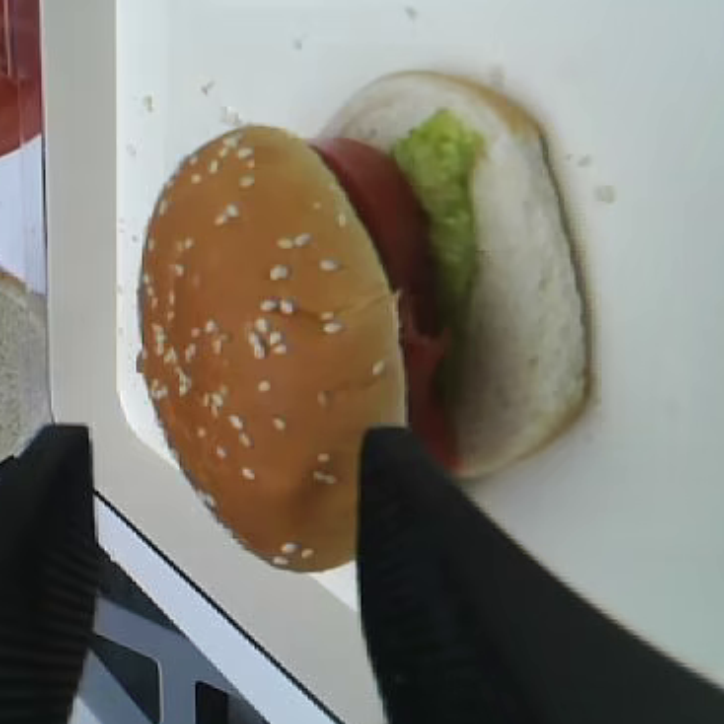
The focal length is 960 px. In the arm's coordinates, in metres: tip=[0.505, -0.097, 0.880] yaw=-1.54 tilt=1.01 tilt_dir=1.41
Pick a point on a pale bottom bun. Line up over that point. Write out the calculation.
Pale bottom bun: at (537, 287)
Where the gripper would land: (708, 355)
Error right in the image: about -0.028 m
Error up in the image: about 0.008 m
Image right, in the arm's axes = (cos(yaw), sin(yaw)) = (cos(-1.54), sin(-1.54)) = (0.031, -1.000)
Image up, in the arm's axes = (-sin(yaw), cos(yaw)) = (1.000, 0.031)
Move = error right * image right + error up * image up = -0.028 * (0.031, -1.000) + 0.008 * (1.000, 0.031) = (0.007, 0.028) m
New position = tip + move = (0.505, -0.097) + (0.007, 0.028) = (0.512, -0.069) m
Distance to move = sqrt(0.007^2 + 0.028^2) = 0.029 m
Lined up to begin with (within 0.02 m)? 0.029 >= 0.02, so no
